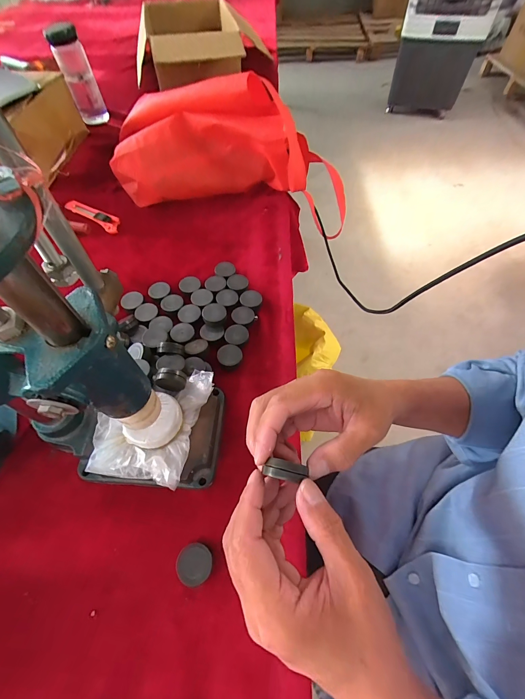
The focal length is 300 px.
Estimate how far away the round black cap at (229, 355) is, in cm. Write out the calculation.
Endpoints: (216, 356), (242, 356)
Actual size ≈ 3.5 cm
Apparent size = 242 - 216 = 26 px
Depth = focal length · actual size / apparent size = 300 · 3.5 / 26 = 40.4 cm
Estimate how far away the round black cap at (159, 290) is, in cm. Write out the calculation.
Endpoints: (147, 290), (170, 290)
Actual size ≈ 3.5 cm
Apparent size = 170 - 147 = 23 px
Depth = focal length · actual size / apparent size = 300 · 3.5 / 23 = 45.7 cm
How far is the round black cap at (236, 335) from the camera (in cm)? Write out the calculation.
Endpoints: (224, 335), (249, 335)
Actual size ≈ 3.5 cm
Apparent size = 249 - 224 = 25 px
Depth = focal length · actual size / apparent size = 300 · 3.5 / 25 = 42.0 cm
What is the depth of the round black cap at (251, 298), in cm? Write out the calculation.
Endpoints: (239, 299), (262, 299)
Actual size ≈ 3.5 cm
Apparent size = 262 - 239 = 23 px
Depth = focal length · actual size / apparent size = 300 · 3.5 / 23 = 45.7 cm
